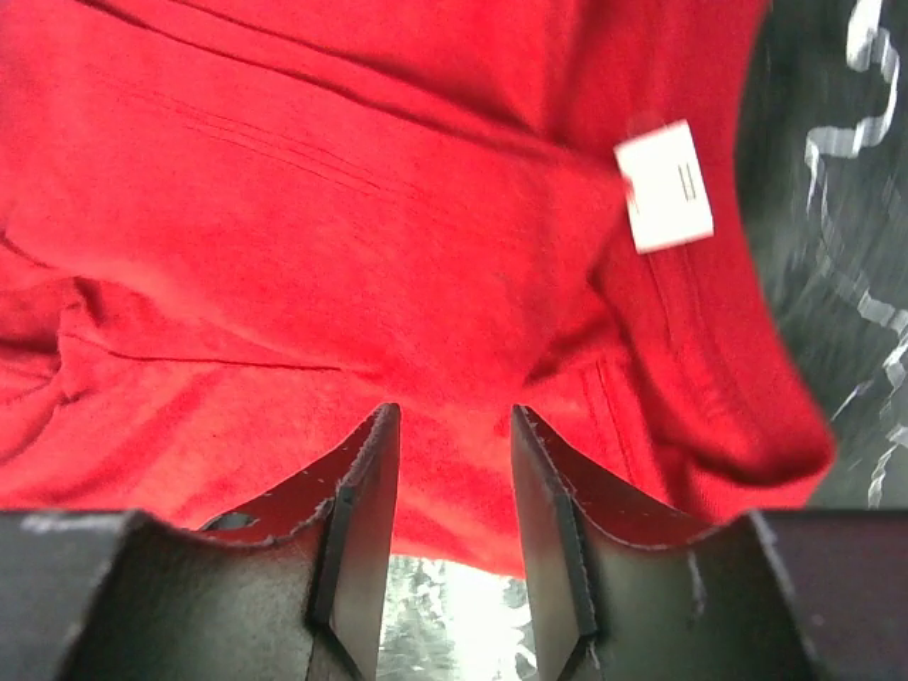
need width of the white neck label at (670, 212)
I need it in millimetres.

roughly 18 mm

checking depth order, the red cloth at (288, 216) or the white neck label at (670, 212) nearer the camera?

the white neck label

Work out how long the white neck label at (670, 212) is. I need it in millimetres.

roughly 29 mm

